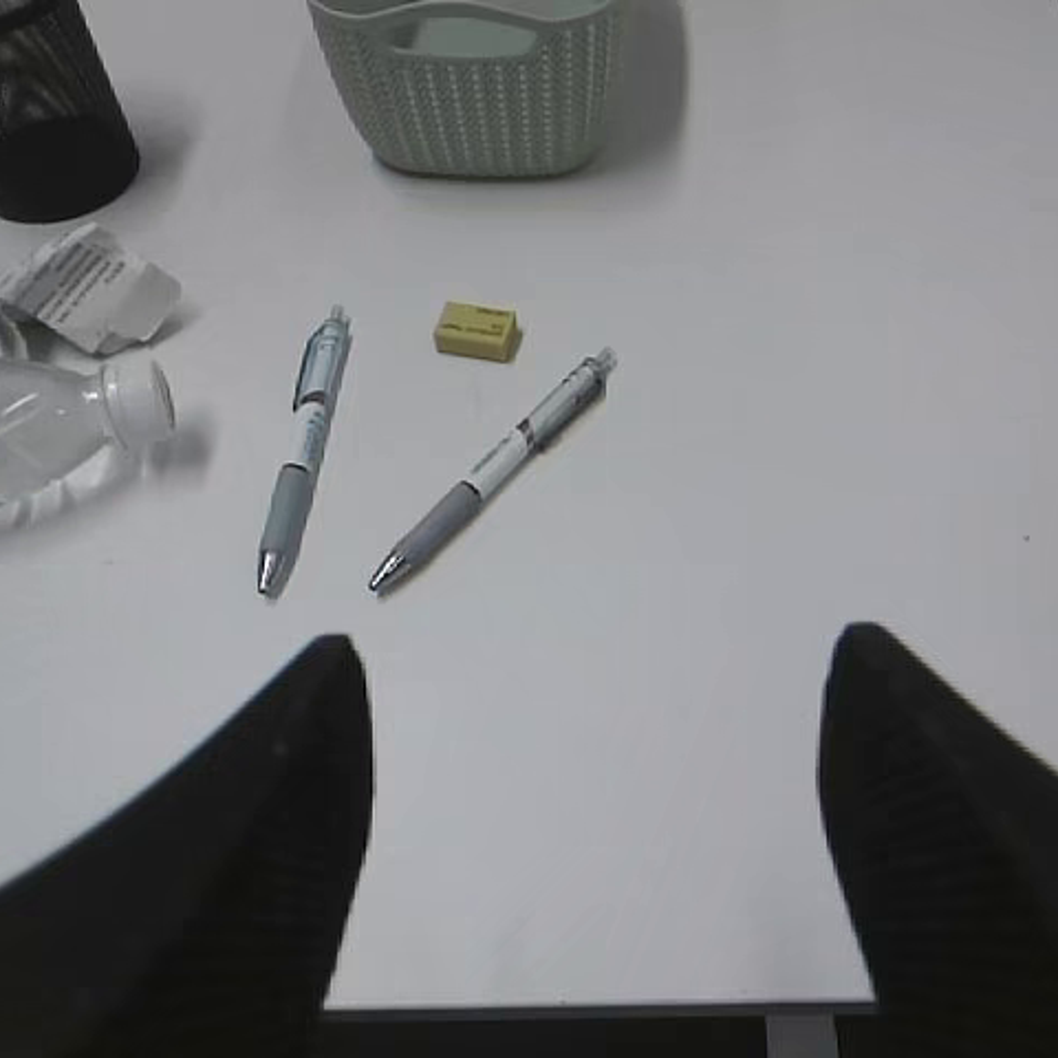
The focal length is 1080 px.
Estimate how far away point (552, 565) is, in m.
0.399
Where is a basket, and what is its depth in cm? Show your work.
Location: (457, 87)
Edge pixels: (338, 89), (613, 89)
Size in the image = 613 - 338 = 275 px
True size ≈ 12.8 cm
Distance from the camera = focal length * true size / size in the image = 1080 * 12.8 / 275 = 50.3 cm
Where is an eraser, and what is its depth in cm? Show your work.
Location: (481, 331)
Edge pixels: (438, 326), (519, 338)
Size in the image = sqrt((519 - 438)^2 + (338 - 326)^2) = 82 px
True size ≈ 3.5 cm
Distance from the camera = focal length * true size / size in the image = 1080 * 3.5 / 82 = 46.1 cm
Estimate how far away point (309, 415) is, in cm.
43.7
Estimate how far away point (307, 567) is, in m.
0.400
